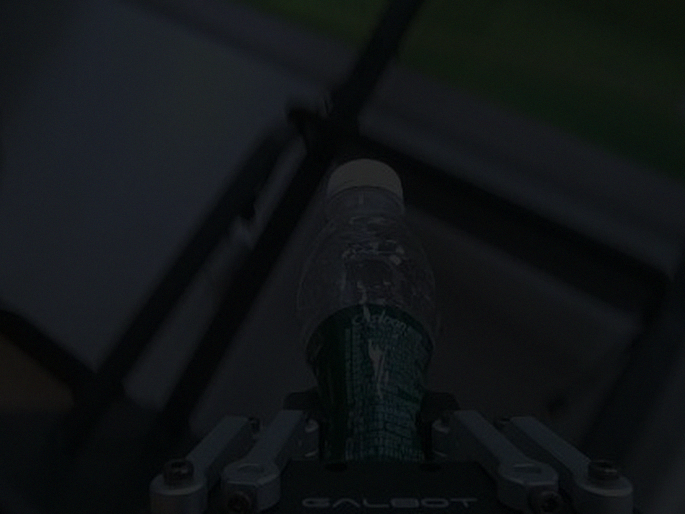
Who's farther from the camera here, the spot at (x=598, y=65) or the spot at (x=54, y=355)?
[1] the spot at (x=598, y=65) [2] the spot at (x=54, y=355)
2

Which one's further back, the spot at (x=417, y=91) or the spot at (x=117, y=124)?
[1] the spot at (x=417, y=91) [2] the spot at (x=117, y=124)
2

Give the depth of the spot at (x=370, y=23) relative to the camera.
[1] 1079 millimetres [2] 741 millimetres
1

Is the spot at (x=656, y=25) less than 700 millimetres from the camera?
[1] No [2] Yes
1

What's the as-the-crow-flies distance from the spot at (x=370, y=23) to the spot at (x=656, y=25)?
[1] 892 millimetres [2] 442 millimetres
2

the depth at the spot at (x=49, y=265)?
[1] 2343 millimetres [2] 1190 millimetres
2

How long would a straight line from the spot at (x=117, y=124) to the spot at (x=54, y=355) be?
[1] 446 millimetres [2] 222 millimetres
1

